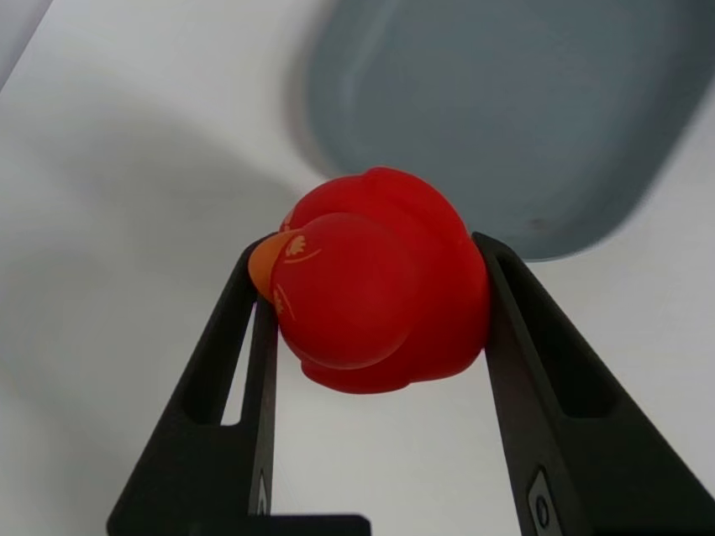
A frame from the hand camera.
<question>Of the two, the surface at [688, 323] and the surface at [185, 3], which one is farther back?</question>
<answer>The surface at [185, 3]</answer>
<question>is the camera less than 50 centimetres away from the surface at [623, 327]
Reply YES or NO.</question>
<answer>YES</answer>
<question>What's the depth of the surface at [673, 169] in this frame?</question>
<answer>Around 21 centimetres</answer>
<question>In this picture, how far from the camera is the surface at [144, 44]?</question>
<answer>Around 26 centimetres</answer>
<question>How far back from the lens is the surface at [615, 333]?</question>
<answer>Around 21 centimetres</answer>
